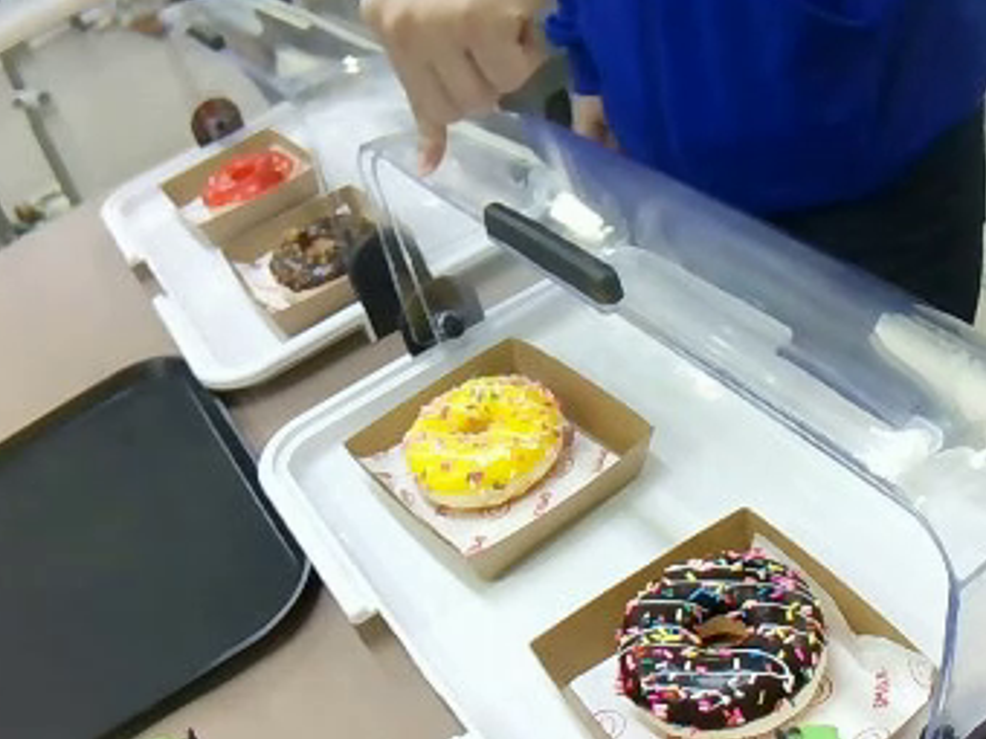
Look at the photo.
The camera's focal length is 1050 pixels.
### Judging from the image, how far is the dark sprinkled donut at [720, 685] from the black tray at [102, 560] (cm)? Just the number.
42.3

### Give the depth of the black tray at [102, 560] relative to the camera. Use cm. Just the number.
64.0

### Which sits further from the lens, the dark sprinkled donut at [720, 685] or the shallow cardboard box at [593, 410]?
shallow cardboard box

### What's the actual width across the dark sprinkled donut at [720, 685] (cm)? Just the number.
9.1

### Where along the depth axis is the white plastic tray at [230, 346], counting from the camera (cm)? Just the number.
78.1

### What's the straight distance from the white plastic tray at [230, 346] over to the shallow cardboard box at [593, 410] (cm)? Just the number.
33.2

